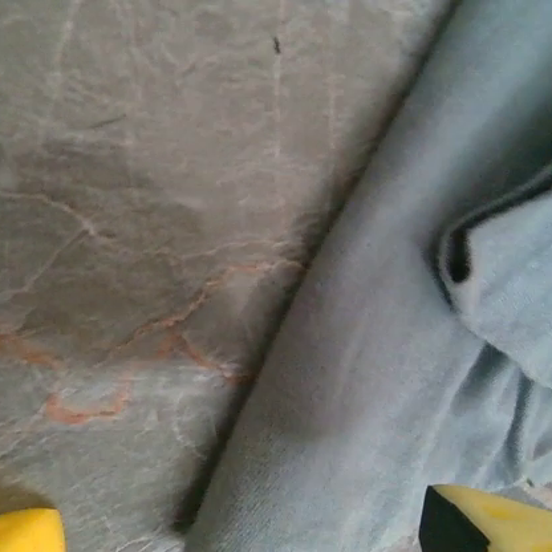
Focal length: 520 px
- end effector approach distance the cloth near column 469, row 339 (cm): 4
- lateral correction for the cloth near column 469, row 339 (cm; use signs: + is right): 5
